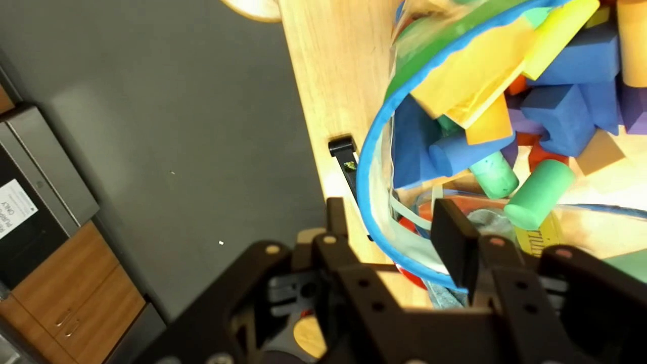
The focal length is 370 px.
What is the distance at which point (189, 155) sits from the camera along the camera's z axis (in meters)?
2.081

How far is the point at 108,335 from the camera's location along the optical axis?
284.4 centimetres

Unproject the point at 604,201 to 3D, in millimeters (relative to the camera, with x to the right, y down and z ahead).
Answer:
(425, 30, 563)

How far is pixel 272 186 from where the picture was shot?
2.061 meters

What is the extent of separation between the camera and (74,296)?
2521 mm

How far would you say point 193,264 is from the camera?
2.727 meters

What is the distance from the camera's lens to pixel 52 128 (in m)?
2.217

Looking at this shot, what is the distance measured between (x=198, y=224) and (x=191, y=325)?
2480mm

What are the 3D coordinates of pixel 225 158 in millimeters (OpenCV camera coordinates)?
(-536, -127, 2022)

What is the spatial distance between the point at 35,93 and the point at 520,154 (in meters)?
2.507

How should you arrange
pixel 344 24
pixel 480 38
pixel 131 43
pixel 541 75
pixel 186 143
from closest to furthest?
pixel 480 38 < pixel 541 75 < pixel 344 24 < pixel 131 43 < pixel 186 143

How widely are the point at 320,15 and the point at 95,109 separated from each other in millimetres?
1988

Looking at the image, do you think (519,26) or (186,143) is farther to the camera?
(186,143)

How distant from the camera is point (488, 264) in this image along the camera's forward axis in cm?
10.9

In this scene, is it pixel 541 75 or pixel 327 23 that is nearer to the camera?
pixel 541 75

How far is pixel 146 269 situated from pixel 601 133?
3129 mm

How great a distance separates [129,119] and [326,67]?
5.975ft

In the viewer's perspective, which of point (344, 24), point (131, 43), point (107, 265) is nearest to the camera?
point (344, 24)

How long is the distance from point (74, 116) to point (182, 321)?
2.489 meters

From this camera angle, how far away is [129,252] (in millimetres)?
2834

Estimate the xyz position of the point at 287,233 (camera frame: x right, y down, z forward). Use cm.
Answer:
(-22.2, 31.3, 227.2)

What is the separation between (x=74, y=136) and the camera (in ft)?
7.255

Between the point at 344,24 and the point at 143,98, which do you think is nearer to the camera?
the point at 344,24
